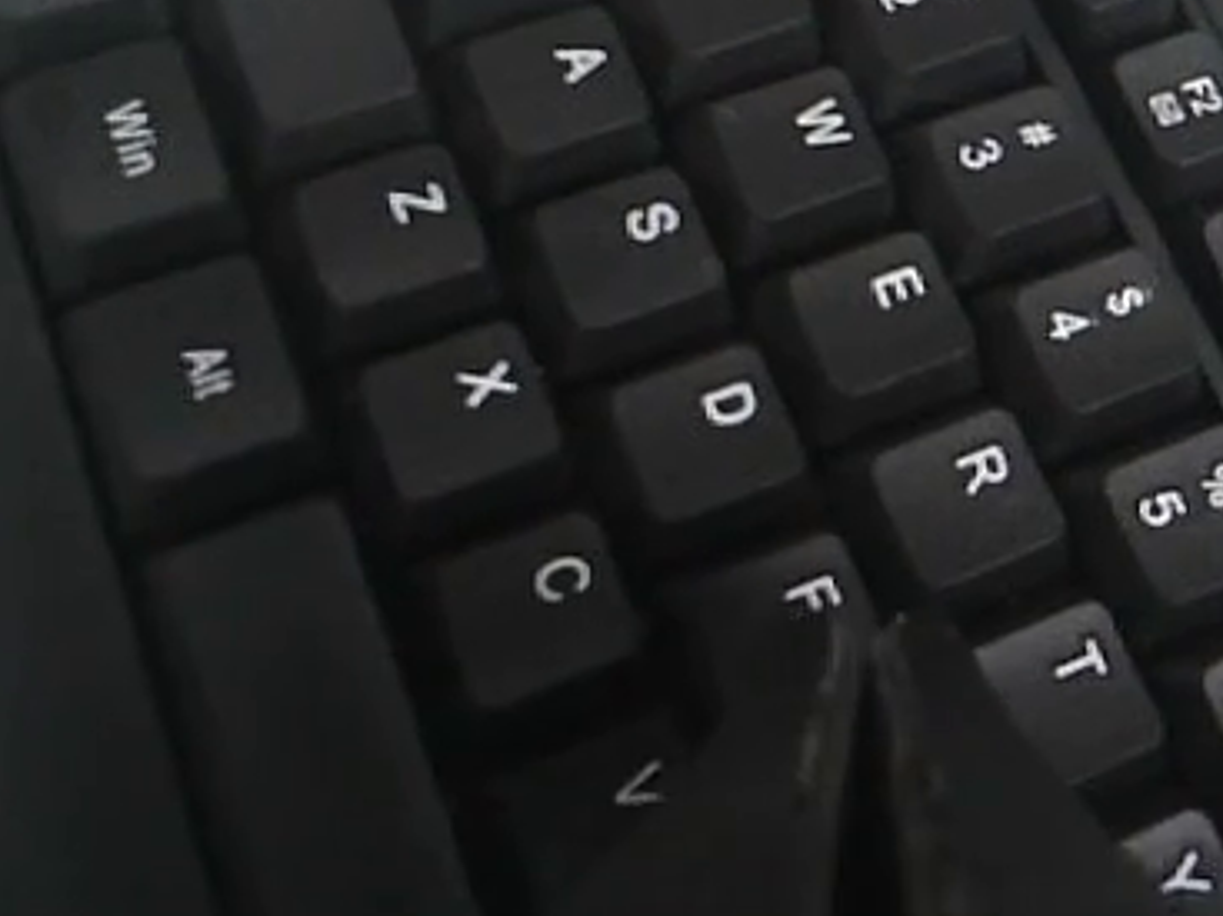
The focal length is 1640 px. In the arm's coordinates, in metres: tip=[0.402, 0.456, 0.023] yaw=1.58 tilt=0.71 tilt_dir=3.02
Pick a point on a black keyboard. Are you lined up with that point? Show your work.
Black keyboard: pixel (498, 208)
Going straight down, the gripper lands at: (839, 840)
Error right in the image: about -0.032 m
Error up in the image: about 0.055 m
Image right, in the arm's axes = (cos(yaw), sin(yaw)) = (cos(1.58), sin(1.58)) = (-0.009, 1.000)
Image up, in the arm's axes = (-sin(yaw), cos(yaw)) = (-1.000, -0.009)
Move = error right * image right + error up * image up = -0.032 * (-0.009, 1.000) + 0.055 * (-1.000, -0.009) = (-0.055, -0.032) m
Goal = tip + move = (0.402, 0.456) + (-0.055, -0.032) = (0.347, 0.424) m
Distance to move = sqrt((-0.055)^2 + (-0.032)^2) = 0.064 m
Lined up (within 0.02 m)? 0.064 >= 0.02, so no
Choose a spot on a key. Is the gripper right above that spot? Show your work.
Key: pixel (104, 134)
Going straight down, the gripper lands at: (839, 840)
Error right in the image: about -0.066 m
Error up in the image: about 0.060 m
Image right, in the arm's axes = (cos(yaw), sin(yaw)) = (cos(1.58), sin(1.58)) = (-0.009, 1.000)
Image up, in the arm's axes = (-sin(yaw), cos(yaw)) = (-1.000, -0.009)
Move = error right * image right + error up * image up = -0.066 * (-0.009, 1.000) + 0.060 * (-1.000, -0.009) = (-0.059, -0.067) m
Goal = tip + move = (0.402, 0.456) + (-0.059, -0.067) = (0.343, 0.389) m
Distance to move = sqrt((-0.059)^2 + (-0.067)^2) = 0.089 m
Lined up (within 0.02 m)? 0.089 >= 0.02, so no
